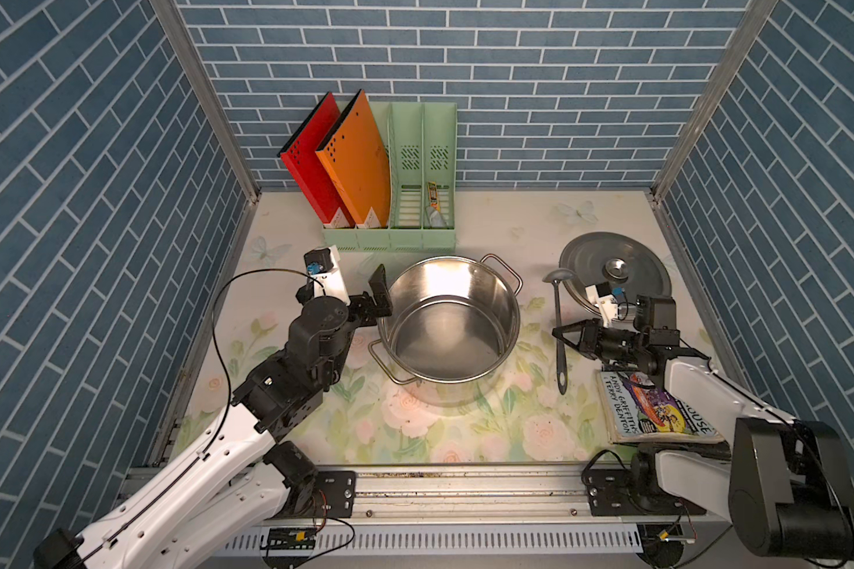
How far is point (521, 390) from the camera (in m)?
0.875
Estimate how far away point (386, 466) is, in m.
0.784
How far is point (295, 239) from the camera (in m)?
1.108
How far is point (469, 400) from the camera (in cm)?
85.1
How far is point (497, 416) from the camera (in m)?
0.841
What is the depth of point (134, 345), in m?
0.786
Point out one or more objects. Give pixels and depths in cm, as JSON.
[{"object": "orange folder", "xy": [354, 155], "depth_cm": 90.9}, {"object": "red folder", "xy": [300, 151], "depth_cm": 90.6}, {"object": "small item in organizer", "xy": [436, 217], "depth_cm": 114.7}, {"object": "green file organizer", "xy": [421, 140], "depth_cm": 110.6}]
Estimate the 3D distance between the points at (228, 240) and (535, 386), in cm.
86.3
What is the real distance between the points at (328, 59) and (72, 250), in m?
0.603
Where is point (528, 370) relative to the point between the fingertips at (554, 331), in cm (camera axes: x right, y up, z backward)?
-4.3, -9.2, -3.9
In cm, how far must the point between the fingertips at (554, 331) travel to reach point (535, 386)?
12.3
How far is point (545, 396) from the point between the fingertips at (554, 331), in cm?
13.5
